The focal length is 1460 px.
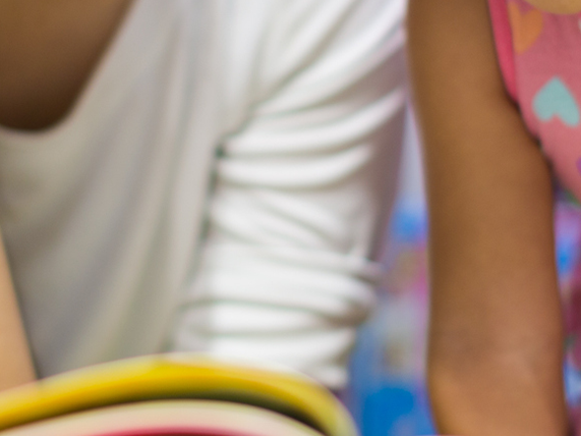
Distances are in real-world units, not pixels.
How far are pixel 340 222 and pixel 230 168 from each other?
79mm

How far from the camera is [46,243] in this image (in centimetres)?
96

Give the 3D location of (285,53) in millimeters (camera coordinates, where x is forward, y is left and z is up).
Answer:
(915, 3, 103)

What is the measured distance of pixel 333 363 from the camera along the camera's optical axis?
0.93 meters

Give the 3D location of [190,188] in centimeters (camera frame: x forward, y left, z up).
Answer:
(94, 6, 2)

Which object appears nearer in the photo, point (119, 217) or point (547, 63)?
point (547, 63)

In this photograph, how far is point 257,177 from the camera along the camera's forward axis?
92 cm

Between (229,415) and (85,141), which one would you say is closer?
(229,415)

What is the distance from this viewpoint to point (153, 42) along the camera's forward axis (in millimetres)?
912

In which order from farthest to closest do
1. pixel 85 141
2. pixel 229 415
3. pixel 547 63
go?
1. pixel 85 141
2. pixel 547 63
3. pixel 229 415

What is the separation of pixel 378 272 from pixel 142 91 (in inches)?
7.5

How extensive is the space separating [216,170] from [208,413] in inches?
19.1

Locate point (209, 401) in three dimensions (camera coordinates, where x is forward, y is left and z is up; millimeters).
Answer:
(495, 27, -61)

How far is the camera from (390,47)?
916 mm

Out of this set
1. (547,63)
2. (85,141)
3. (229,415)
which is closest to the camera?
(229,415)

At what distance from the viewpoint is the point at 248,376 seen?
0.50m

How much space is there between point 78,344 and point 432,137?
0.30 meters

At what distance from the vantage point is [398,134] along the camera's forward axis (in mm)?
946

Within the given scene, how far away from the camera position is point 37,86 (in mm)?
952

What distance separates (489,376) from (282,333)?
0.52 ft

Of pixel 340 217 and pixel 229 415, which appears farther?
pixel 340 217

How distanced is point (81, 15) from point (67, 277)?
0.56ft

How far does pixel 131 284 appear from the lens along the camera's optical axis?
0.96 m
